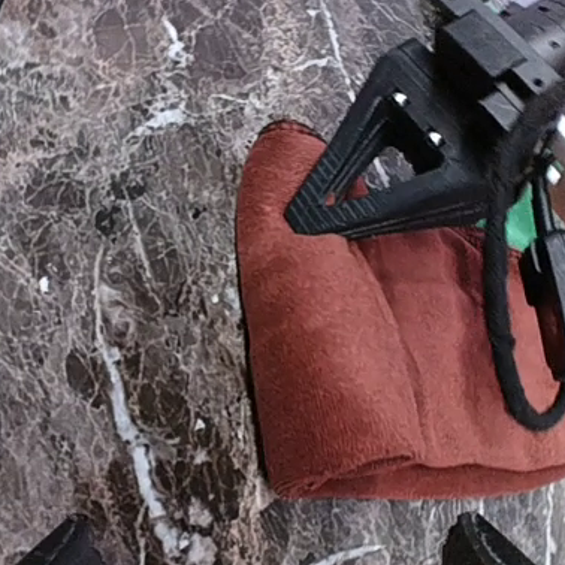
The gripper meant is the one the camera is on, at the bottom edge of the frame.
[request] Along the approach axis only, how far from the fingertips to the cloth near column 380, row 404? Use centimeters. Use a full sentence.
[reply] In the gripper's forward direction, the gap from the tips to the cloth near column 380, row 404 measures 5.8 cm.
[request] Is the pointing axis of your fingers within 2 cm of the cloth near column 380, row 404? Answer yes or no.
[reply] No
